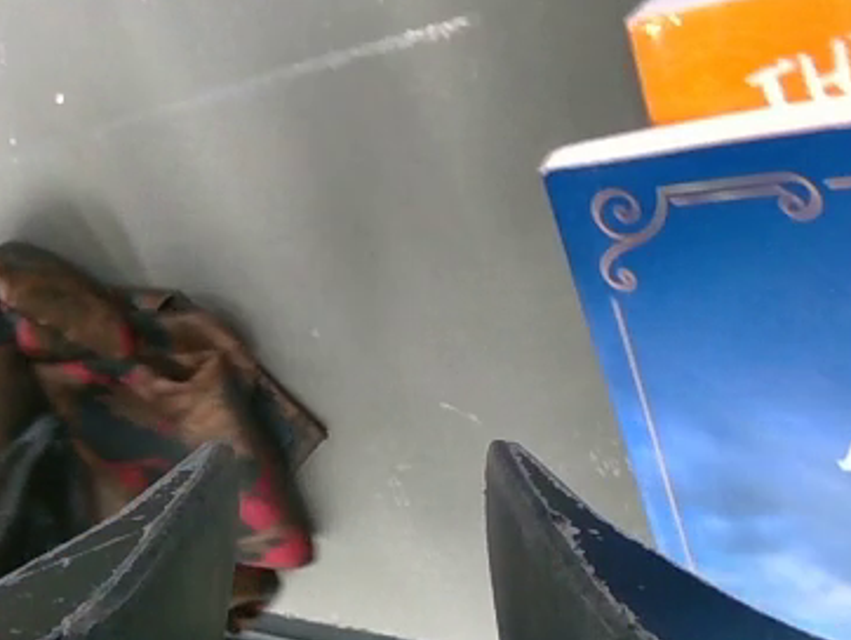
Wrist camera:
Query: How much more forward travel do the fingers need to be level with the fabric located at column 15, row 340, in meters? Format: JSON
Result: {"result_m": 0.084}
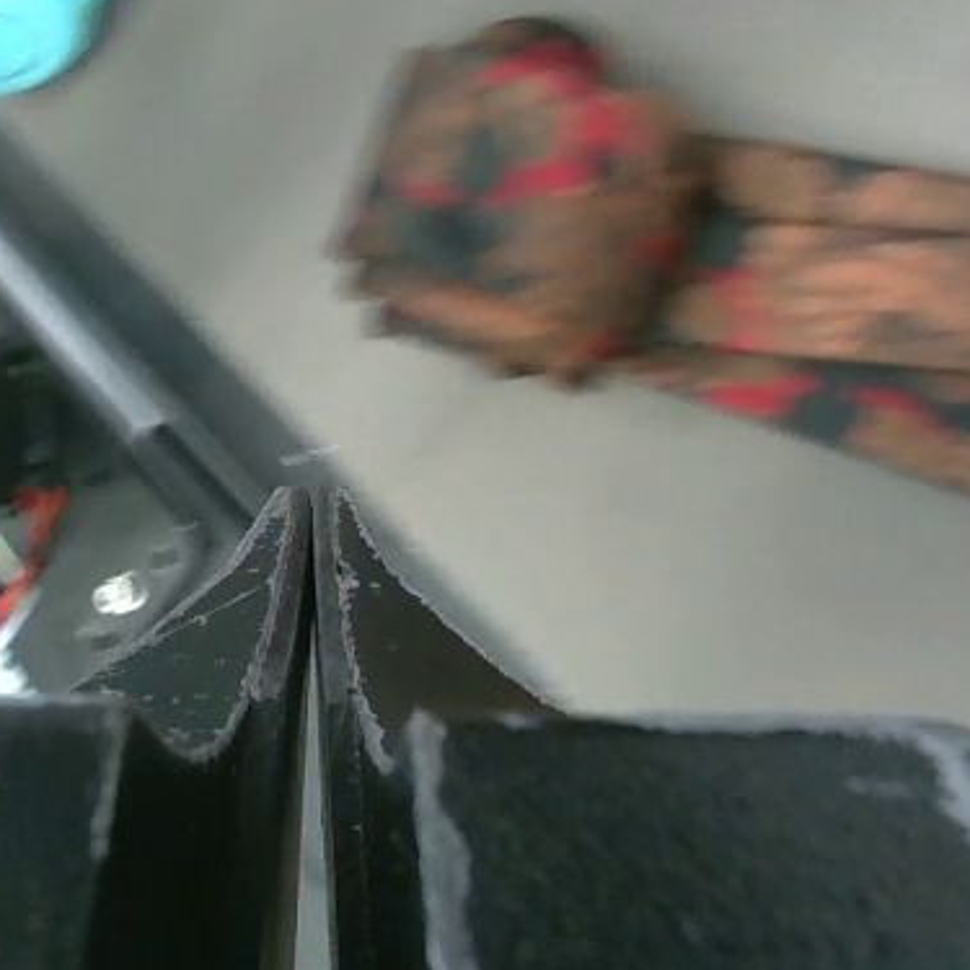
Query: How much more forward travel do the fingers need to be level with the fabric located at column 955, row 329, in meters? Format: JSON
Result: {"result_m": 0.072}
